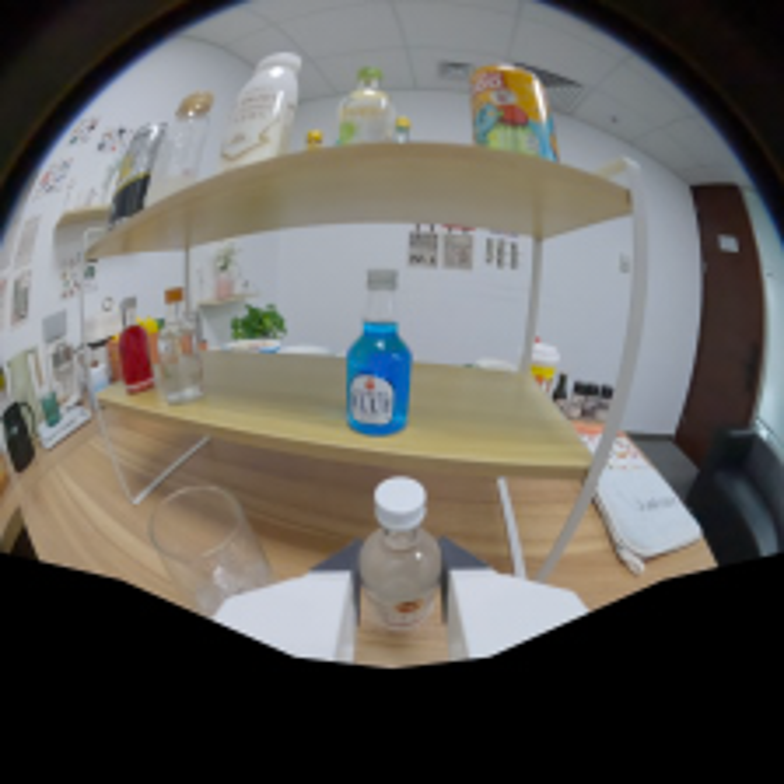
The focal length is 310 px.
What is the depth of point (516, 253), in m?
1.681
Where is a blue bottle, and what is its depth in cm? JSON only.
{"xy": [379, 362], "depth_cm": 17.0}
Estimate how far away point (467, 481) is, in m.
0.397
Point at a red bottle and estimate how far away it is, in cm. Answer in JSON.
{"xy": [134, 348], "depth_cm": 21.5}
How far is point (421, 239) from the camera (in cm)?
174.6
